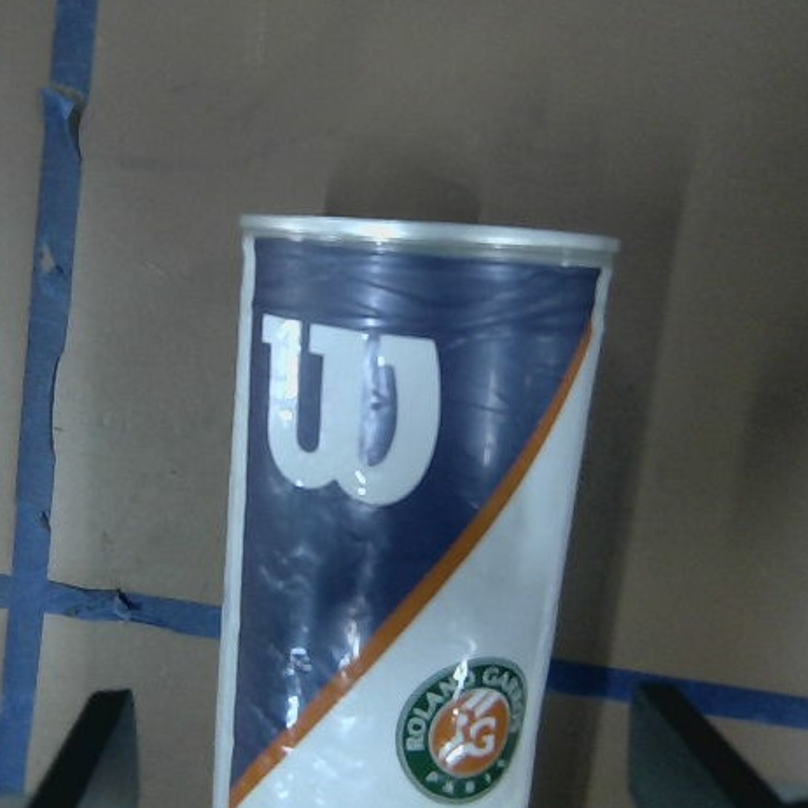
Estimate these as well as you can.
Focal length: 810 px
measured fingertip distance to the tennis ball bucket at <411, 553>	3.6cm
